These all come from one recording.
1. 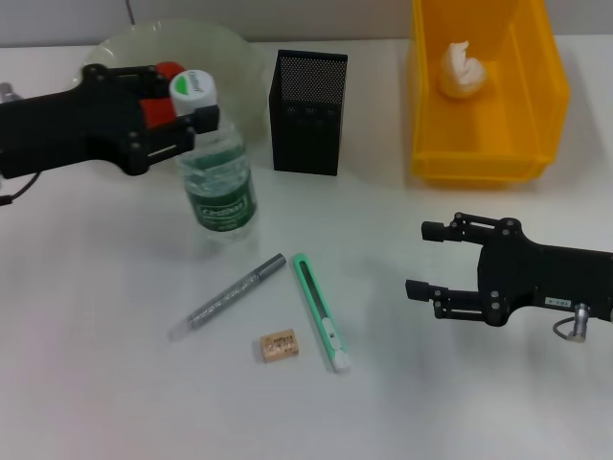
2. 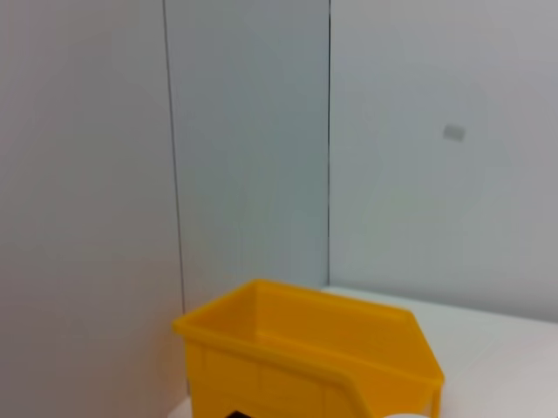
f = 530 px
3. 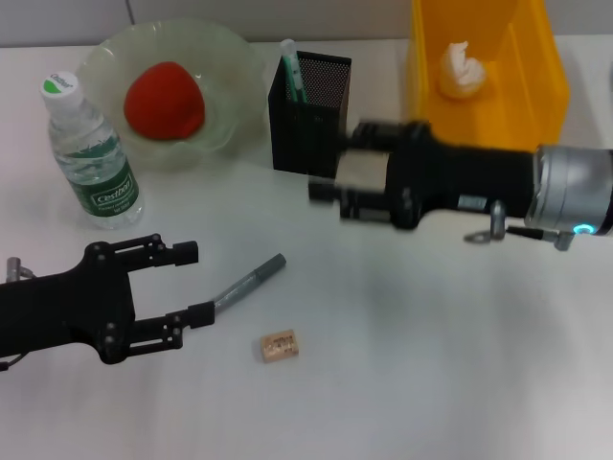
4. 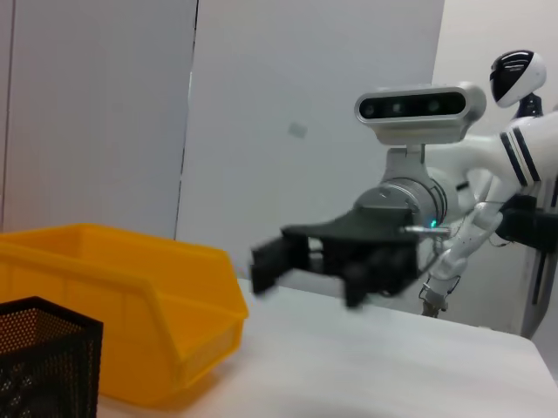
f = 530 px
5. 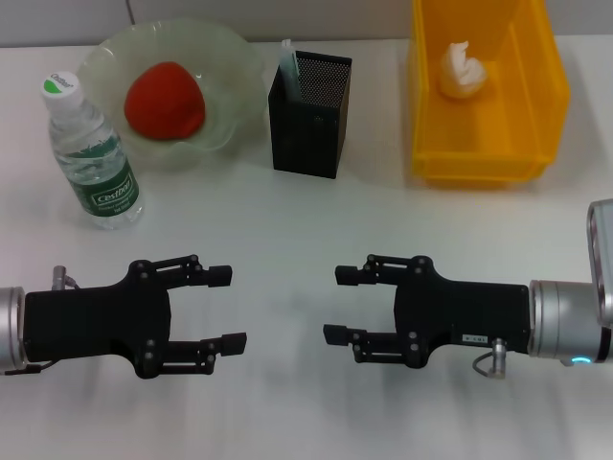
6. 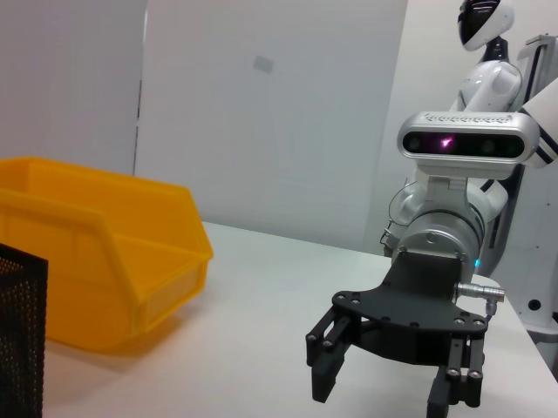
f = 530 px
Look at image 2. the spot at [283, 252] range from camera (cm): 79.5
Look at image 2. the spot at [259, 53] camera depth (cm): 65.9
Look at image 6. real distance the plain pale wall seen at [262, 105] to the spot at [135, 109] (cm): 21.3
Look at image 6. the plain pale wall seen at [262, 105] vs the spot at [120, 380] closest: spot at [120, 380]
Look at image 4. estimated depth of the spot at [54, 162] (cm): 63.2
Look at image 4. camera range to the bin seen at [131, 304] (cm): 44.7
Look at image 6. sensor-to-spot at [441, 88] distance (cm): 227.1
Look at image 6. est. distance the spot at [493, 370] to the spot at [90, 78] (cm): 61.5
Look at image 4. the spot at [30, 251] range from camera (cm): 47.6
